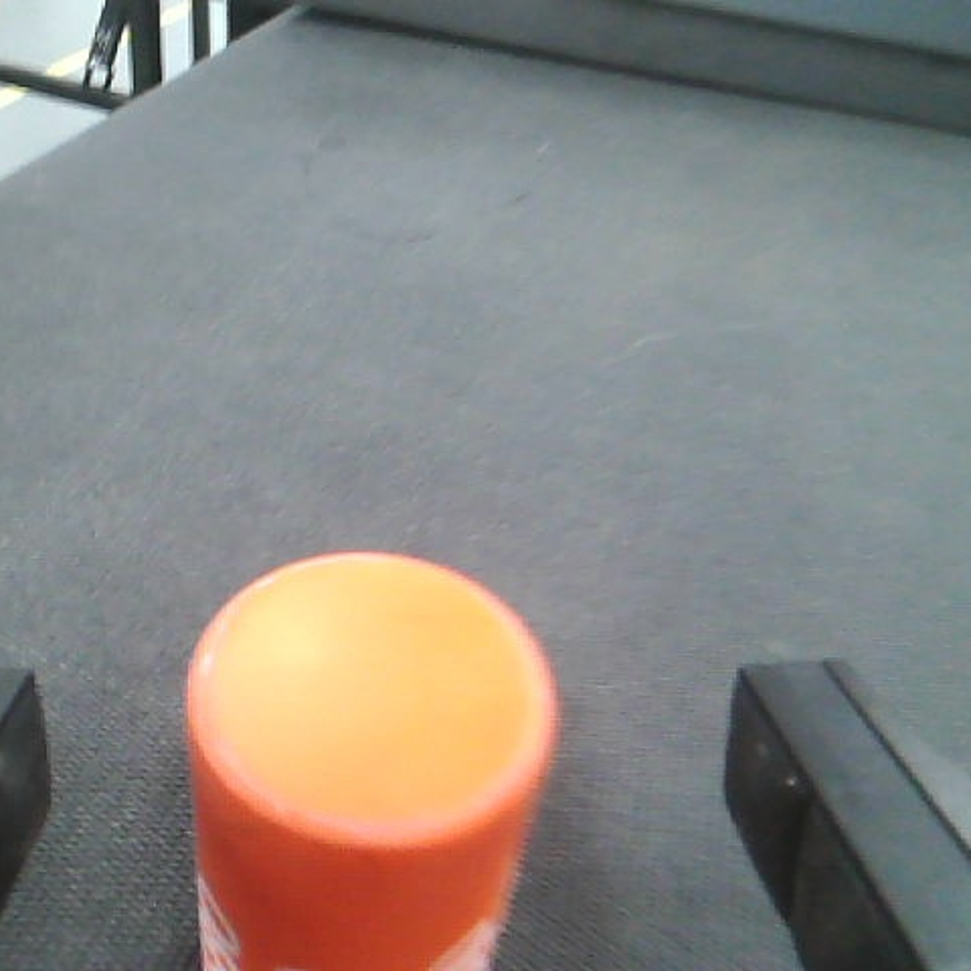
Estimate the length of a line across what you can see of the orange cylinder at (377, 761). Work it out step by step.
Actual size ≈ 3.7 cm
Edge pixels: (191, 761), (549, 761)
Apparent size = 549 - 191 = 358 px
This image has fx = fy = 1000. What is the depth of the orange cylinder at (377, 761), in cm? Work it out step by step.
Distance = focal length * actual size / apparent size = 1000 * 3.7 / 358 = 10.3 cm
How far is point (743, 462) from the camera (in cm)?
28.3
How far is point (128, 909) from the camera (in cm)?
16.3
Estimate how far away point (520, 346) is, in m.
0.316
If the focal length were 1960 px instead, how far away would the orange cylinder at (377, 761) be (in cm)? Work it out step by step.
Distance = focal length * actual size / apparent size = 1960 * 3.7 / 358 = 20.3 cm
